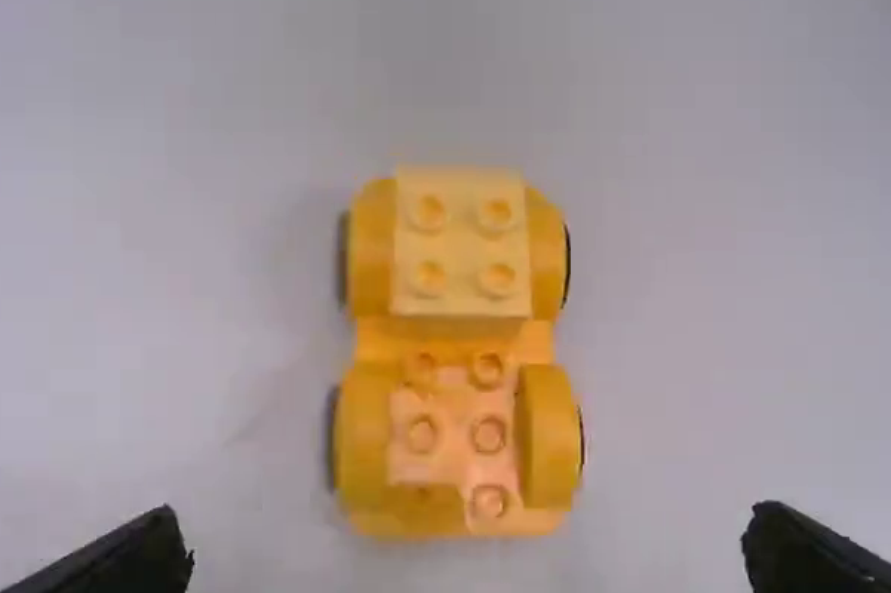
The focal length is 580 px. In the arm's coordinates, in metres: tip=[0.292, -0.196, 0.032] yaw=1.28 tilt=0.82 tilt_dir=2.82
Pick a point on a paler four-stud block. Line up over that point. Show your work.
Paler four-stud block: at (460, 249)
Spot straight below the gripper: (459, 540)
Offset right in the picture ~ -0.001 m
Offset up in the picture ~ 0.069 m
Picture right, in the arm's axes = (cos(yaw), sin(yaw)) = (cos(1.28), sin(1.28)) = (0.287, 0.958)
Picture up, in the arm's axes = (-sin(yaw), cos(yaw)) = (-0.958, 0.287)
Move = offset right * picture right + offset up * picture up = -0.001 * (0.287, 0.958) + 0.069 * (-0.958, 0.287) = (-0.066, 0.019) m
Goal = tip + move = (0.292, -0.196) + (-0.066, 0.019) = (0.226, -0.177) m
Distance to move = sqrt((-0.066)**2 + 0.019**2) = 0.069 m
Lined up to begin with (within 0.02 m)? 0.069 >= 0.02, so no
